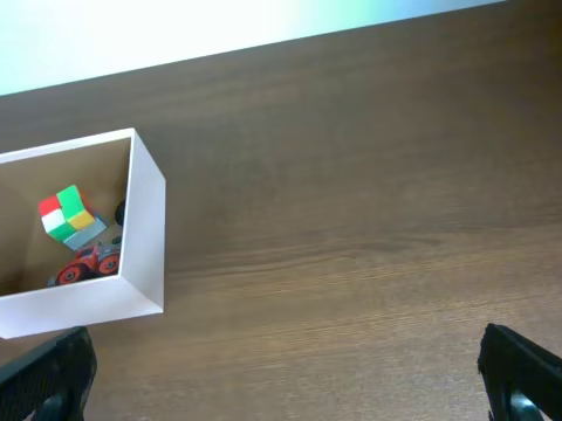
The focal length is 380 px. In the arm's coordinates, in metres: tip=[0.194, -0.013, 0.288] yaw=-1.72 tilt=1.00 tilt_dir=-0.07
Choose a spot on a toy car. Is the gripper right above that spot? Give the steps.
Toy car: pixel (95, 263)
Where the gripper would land: below the image
Offset right in the image ≈ -0.229 m
Offset up in the image ≈ 0.147 m
Image right, in the arm's axes = (cos(yaw), sin(yaw)) = (cos(-1.72), sin(-1.72)) = (-0.149, -0.989)
Image up, in the arm's axes = (-sin(yaw), cos(yaw)) = (0.989, -0.149)
Move = offset right × image right + offset up × image up = -0.229 × (-0.149, -0.989) + 0.147 × (0.989, -0.149) = (0.180, 0.205) m
New position = tip + move = (0.194, -0.013) + (0.180, 0.205) = (0.374, 0.192) m
Length of the move = √(0.180² + 0.205²) = 0.273 m
Lined up (within 0.02 m)? 0.273 ≥ 0.02, so no
